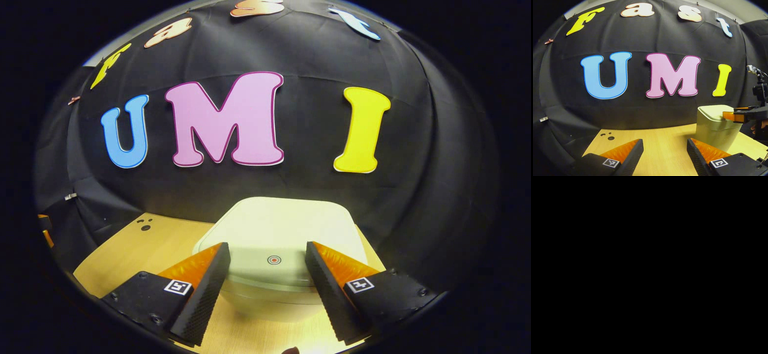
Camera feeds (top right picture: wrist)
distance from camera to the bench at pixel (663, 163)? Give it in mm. 331 millimetres
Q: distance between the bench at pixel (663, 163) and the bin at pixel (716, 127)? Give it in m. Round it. 0.33 metres
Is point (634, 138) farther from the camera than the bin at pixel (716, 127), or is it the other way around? Point (634, 138)
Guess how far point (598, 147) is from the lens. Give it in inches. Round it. 18 inches
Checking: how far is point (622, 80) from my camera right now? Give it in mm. 533 millimetres
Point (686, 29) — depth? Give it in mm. 503 millimetres
